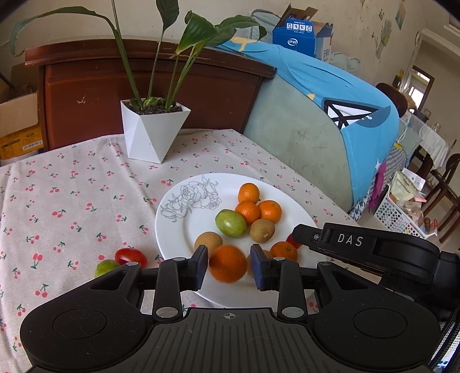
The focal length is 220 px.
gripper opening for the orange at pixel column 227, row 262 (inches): 1.0
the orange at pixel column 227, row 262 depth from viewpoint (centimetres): 14.1
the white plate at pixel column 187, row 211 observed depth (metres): 0.244
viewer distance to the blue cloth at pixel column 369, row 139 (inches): 12.7
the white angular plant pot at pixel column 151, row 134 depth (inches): 10.7
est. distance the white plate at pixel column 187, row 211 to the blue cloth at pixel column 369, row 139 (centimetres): 33.6
